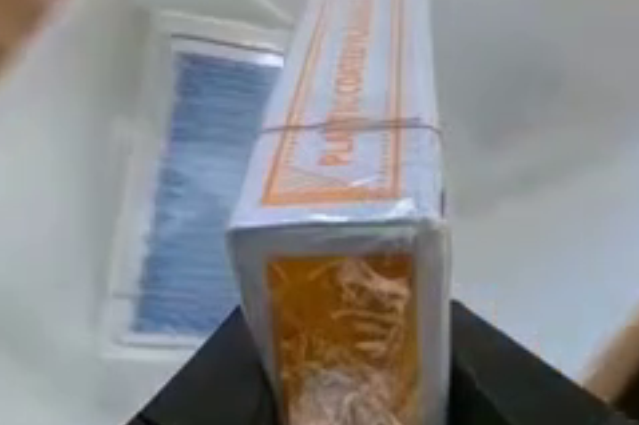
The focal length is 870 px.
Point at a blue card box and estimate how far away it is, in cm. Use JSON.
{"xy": [191, 185], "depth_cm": 23.4}
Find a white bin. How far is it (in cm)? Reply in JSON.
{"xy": [602, 22], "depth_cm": 23.7}
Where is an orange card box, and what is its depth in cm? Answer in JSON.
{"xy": [346, 185], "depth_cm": 8.1}
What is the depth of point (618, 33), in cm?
23.6
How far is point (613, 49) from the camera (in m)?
0.239
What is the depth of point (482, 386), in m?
0.080
